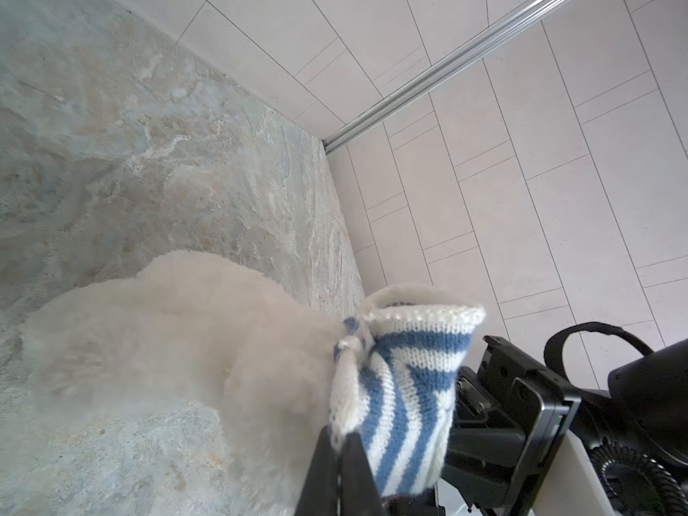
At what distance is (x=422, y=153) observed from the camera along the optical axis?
2.597 feet

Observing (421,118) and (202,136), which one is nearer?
(202,136)

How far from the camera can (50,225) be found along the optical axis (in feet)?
0.867

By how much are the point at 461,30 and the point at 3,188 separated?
2.676 feet

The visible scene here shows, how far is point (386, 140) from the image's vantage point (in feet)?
2.750

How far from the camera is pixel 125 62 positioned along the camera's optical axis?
15.31 inches

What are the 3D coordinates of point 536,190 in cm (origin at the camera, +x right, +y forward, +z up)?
(43.7, 67.2, 14.0)

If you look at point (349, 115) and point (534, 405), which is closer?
point (534, 405)

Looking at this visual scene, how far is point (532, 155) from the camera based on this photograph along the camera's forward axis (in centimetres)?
67.6

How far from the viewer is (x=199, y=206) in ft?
1.358

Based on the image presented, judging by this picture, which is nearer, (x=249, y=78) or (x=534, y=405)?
(x=534, y=405)

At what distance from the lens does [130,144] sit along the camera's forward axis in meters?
0.357

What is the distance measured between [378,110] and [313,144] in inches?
8.02

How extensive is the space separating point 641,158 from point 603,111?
11.6 cm

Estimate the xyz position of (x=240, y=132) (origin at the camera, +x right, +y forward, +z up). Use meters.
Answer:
(-0.194, 0.545, 0.216)

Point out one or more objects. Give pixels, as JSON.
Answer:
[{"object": "teddy bear", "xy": [172, 357]}]

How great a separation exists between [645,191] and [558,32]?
1.183 ft

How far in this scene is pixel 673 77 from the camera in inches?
22.41
